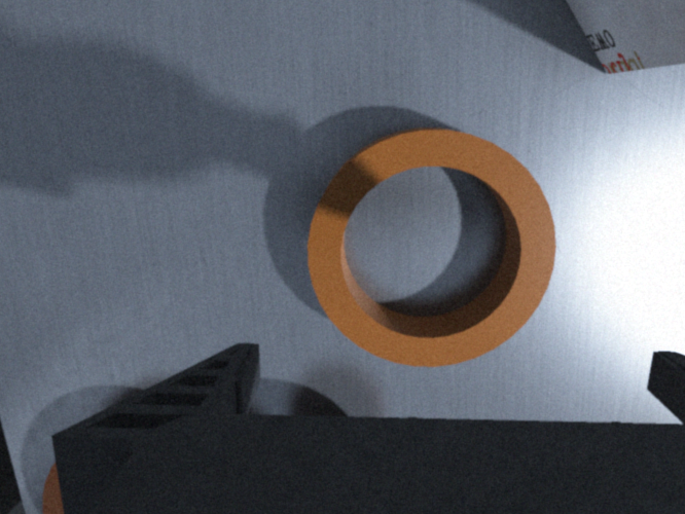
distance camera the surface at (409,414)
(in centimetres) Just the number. 26.5
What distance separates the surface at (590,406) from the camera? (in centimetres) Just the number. 25.8
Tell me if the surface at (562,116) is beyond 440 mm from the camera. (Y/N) N
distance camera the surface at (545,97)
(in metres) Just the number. 0.217
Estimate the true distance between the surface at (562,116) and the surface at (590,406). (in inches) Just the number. 5.7
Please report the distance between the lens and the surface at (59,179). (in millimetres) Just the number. 239
